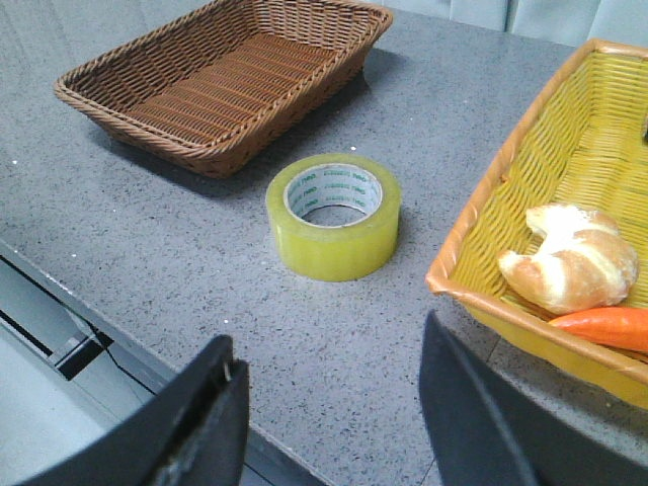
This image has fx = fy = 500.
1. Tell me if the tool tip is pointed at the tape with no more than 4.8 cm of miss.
no
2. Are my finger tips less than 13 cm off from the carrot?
no
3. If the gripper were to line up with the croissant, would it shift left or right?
right
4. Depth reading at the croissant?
32.7 cm
